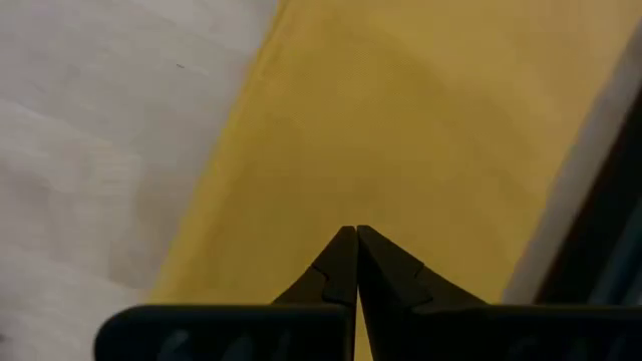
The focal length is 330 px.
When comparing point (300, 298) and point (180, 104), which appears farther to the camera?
point (180, 104)

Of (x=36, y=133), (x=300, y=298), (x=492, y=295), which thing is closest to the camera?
(x=300, y=298)

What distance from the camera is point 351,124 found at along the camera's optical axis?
0.405ft

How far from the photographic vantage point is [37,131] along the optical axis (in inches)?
4.44

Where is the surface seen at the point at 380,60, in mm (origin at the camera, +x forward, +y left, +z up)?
(122, -22, 46)

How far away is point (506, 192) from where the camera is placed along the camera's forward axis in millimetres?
133

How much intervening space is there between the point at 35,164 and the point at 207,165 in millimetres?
59

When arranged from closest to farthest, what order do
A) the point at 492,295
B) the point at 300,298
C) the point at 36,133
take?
the point at 300,298 → the point at 36,133 → the point at 492,295

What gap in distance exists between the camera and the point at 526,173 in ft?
0.437

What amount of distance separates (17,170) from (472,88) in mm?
170

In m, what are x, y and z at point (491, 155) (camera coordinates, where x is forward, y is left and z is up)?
(0.131, -0.068, 0.011)

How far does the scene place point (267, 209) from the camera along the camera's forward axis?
123mm

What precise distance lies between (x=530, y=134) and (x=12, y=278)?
204 mm

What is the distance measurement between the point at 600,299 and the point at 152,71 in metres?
0.193

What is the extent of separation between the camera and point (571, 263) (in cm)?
13.7

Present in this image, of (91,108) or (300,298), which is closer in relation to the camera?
(300,298)

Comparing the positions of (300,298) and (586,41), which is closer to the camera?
(300,298)

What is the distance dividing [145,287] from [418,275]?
0.103 metres

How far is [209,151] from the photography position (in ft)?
0.392

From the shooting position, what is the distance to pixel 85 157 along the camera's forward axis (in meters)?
0.115

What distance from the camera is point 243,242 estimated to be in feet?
0.402

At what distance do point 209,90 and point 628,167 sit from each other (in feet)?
0.552

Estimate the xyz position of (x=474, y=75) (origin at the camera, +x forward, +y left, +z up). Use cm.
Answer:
(12.7, -6.0, 4.2)
